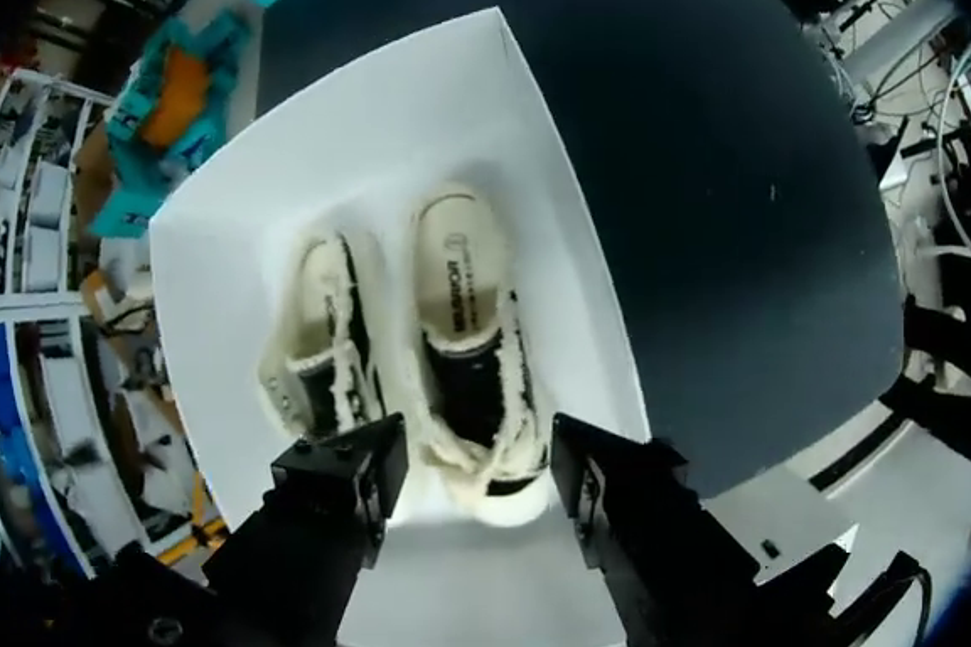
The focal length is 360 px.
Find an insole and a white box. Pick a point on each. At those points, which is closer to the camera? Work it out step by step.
Insole: pixel (459, 236), depth ≈ 25.1 cm
White box: pixel (444, 105), depth ≈ 22.3 cm
Depths: 22.3 < 25.1
Closer: white box
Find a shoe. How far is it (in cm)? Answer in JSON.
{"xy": [486, 435], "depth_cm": 21.5}
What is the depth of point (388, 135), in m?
0.244
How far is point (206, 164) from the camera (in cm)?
17.5
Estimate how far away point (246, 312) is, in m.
0.285
